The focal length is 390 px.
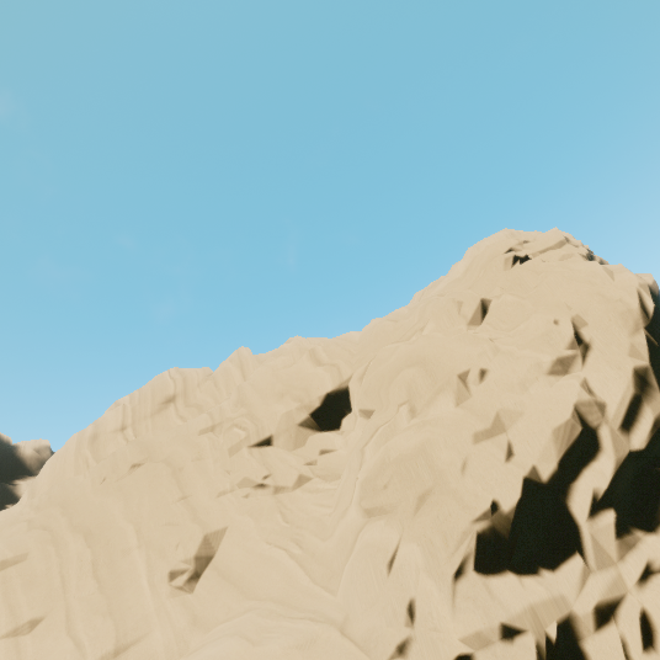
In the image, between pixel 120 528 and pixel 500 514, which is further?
pixel 120 528

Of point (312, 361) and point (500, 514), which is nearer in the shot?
point (500, 514)

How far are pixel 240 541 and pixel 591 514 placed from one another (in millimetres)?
11324

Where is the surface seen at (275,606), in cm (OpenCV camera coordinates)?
(-151, 768, 1127)

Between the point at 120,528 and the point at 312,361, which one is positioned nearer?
the point at 120,528

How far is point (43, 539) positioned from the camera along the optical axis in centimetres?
1516

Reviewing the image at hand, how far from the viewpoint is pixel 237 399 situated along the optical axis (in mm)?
21262

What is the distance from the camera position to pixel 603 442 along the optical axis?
1056cm

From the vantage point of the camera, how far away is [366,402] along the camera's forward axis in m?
15.9

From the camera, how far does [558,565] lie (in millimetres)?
9693

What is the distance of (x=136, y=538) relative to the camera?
1474 cm

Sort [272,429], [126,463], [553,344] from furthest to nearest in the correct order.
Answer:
[126,463] > [272,429] > [553,344]

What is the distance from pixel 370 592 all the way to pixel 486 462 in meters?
4.40

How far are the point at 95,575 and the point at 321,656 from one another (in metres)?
8.89

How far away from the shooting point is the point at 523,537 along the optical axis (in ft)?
32.8

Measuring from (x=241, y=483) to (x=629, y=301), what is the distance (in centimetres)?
1584

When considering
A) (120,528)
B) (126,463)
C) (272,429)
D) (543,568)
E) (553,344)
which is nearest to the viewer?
(543,568)

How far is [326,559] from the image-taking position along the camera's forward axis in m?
12.6

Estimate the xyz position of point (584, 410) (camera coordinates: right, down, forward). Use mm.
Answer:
(7006, 2232, 10870)

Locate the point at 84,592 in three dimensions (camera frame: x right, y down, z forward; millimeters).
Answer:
(-7816, 8382, 12975)

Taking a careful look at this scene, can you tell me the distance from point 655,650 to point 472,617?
13.5 feet

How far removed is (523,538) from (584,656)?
2317 millimetres

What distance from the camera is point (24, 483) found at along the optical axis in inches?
2918
